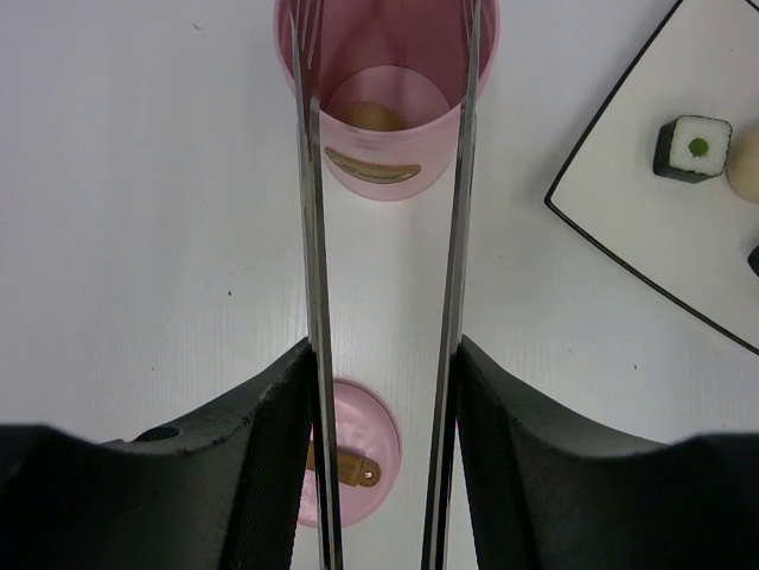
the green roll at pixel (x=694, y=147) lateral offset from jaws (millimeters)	224 to the right
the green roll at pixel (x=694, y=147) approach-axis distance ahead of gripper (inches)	8.1
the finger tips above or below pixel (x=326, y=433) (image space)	above
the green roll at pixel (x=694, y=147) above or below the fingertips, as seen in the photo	above
